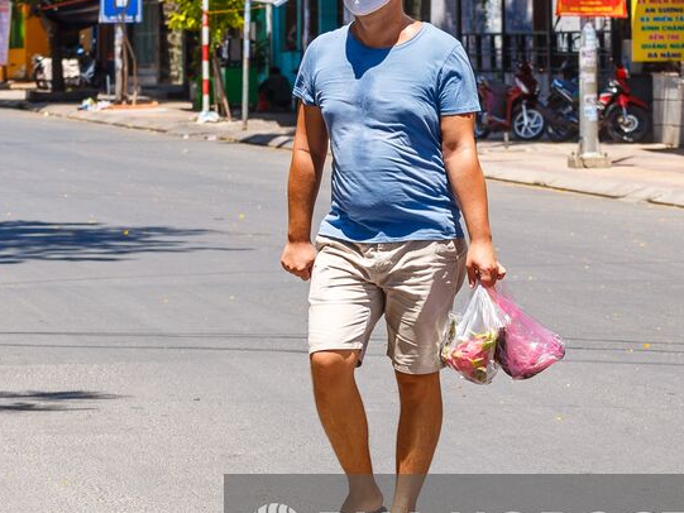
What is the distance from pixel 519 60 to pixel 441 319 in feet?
109

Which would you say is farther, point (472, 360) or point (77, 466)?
point (77, 466)

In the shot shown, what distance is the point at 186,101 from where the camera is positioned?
54.8 m

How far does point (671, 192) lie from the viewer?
80.6 ft

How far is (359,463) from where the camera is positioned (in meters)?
7.29

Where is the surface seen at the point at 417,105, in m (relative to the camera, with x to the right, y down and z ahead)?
(0.23, -0.47, 7.07)

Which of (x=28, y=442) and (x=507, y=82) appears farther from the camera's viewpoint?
(x=507, y=82)

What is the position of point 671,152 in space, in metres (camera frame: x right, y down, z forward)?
(4.54, -1.44, 31.78)

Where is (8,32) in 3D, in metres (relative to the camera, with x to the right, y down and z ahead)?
(-9.16, -6.16, 62.38)

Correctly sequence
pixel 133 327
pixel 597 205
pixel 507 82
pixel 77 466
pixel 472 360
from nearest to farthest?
pixel 472 360
pixel 77 466
pixel 133 327
pixel 597 205
pixel 507 82

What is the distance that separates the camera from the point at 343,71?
7184 mm

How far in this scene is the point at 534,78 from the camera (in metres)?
35.8

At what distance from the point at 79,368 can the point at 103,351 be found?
0.62m

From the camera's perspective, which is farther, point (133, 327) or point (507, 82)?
point (507, 82)

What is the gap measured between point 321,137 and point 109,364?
15.0 ft

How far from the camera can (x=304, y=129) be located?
24.2 feet

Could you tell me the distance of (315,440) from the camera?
9.31m

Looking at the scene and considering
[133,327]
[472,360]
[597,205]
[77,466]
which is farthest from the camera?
[597,205]

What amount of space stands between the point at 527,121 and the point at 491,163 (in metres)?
5.44

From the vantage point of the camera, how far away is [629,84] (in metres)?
35.0

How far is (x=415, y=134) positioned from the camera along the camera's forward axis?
7.11 metres

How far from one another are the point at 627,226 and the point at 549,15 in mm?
18463

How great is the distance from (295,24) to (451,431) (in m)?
44.6
